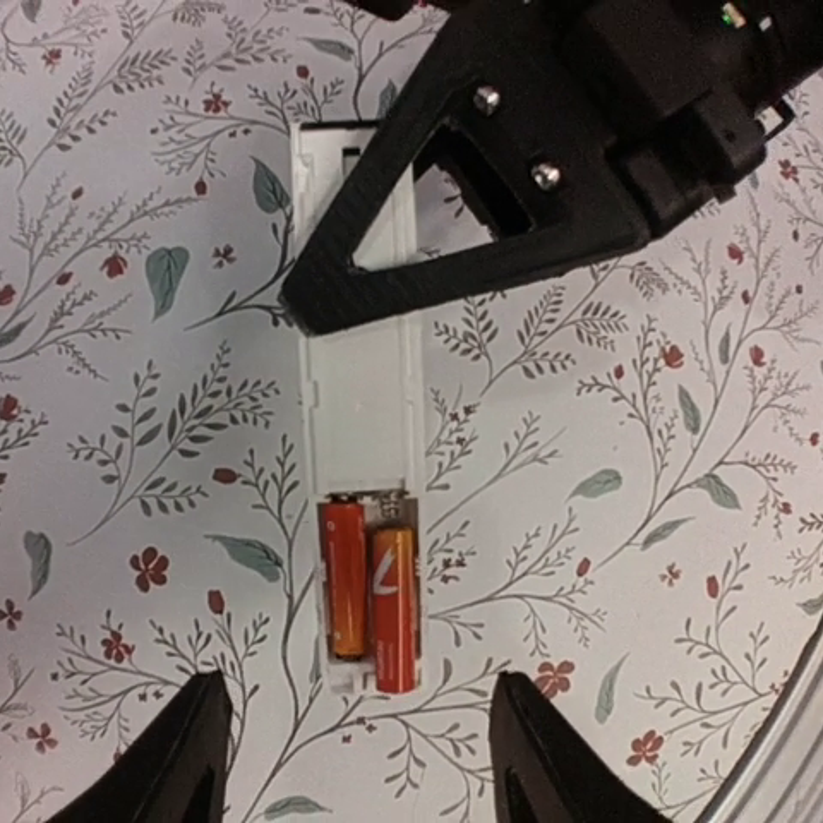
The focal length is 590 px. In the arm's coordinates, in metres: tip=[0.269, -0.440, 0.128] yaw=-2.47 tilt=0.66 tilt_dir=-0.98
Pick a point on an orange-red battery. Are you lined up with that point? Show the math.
Orange-red battery: at (391, 547)
Where the gripper would land if lowered vertically: (346, 649)
Offset right in the picture ≈ 0.010 m
Offset up in the picture ≈ 0.028 m
Picture right, in the arm's axes = (cos(yaw), sin(yaw)) = (cos(-2.47), sin(-2.47)) = (-0.783, -0.622)
Picture up, in the arm's axes = (-sin(yaw), cos(yaw)) = (0.622, -0.783)
Move = offset right × picture right + offset up × picture up = 0.010 × (-0.783, -0.622) + 0.028 × (0.622, -0.783) = (0.010, -0.028) m
Target = tip + move = (0.269, -0.440) + (0.010, -0.028) = (0.279, -0.468) m
Distance to move = √(0.010² + (-0.028)²) = 0.030 m
Lined up (within 0.02 m)? 0.030 ≥ 0.02, so no
